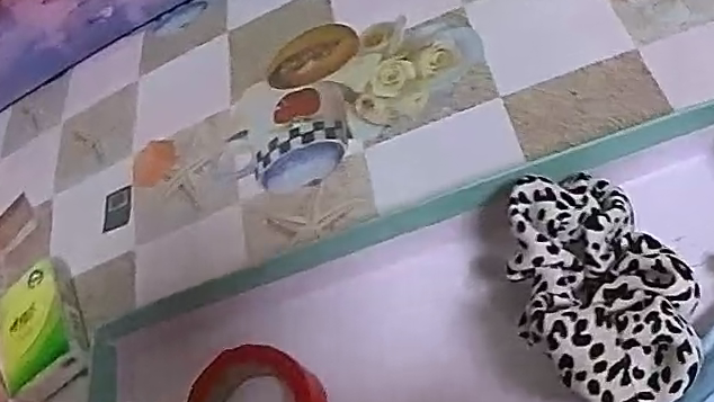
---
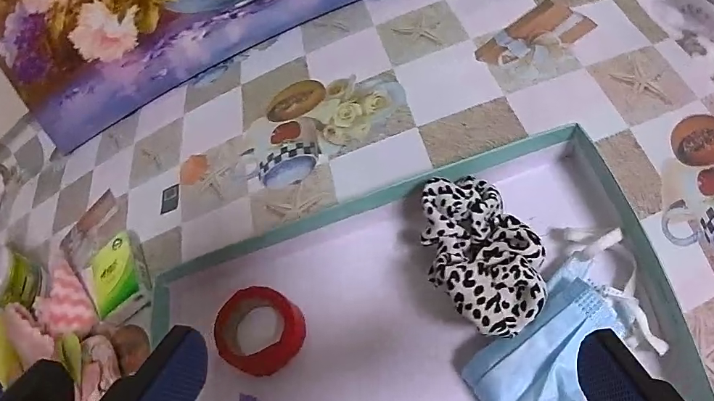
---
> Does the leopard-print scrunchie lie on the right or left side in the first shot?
right
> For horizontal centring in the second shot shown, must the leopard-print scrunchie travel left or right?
left
